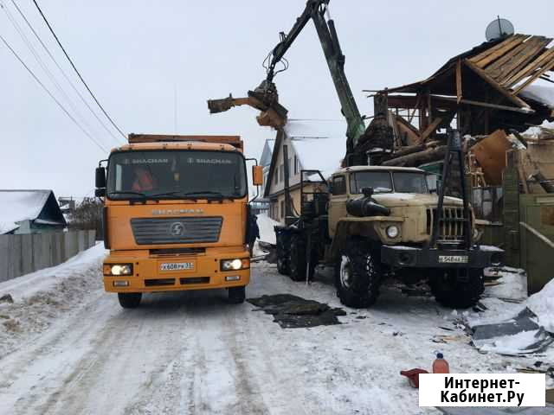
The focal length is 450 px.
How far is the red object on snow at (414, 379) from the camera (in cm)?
418.4
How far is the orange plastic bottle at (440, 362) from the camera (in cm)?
405.9
